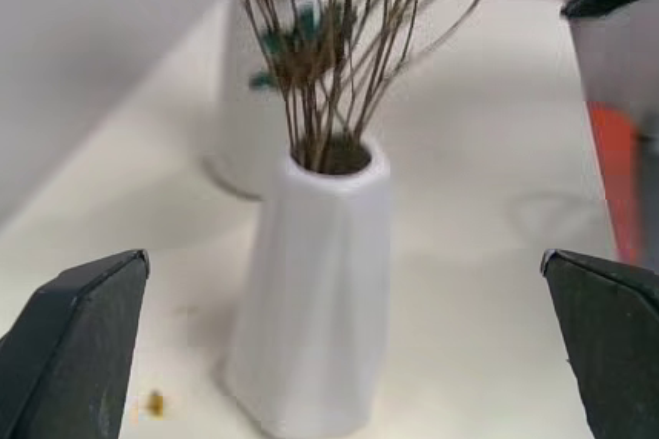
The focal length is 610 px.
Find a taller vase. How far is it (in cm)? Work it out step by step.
Pixel: (301, 370)
Endpoints: (249, 274), (388, 305)
Size in the image = sqrt((388 - 249)**2 + (305 - 274)**2) = 142 px
Real size ~ 6.0 cm
Depth = focal length * real size / size in the image = 610 * 6.0 / 142 = 25.8 cm
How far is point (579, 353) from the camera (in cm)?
9.3
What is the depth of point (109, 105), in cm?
50.4
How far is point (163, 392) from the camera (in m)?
0.301
